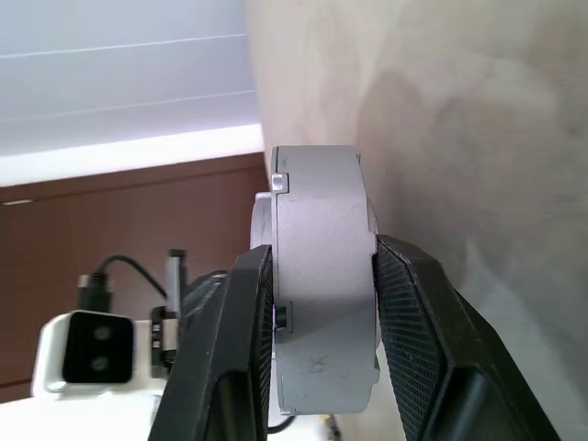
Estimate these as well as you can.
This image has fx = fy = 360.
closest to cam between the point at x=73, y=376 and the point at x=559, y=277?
point at x=559, y=277
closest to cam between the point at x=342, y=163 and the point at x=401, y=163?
point at x=342, y=163
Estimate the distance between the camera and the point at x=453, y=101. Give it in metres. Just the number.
0.099
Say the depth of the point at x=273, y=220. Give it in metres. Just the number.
0.089
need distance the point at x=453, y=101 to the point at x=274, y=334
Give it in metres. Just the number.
0.078
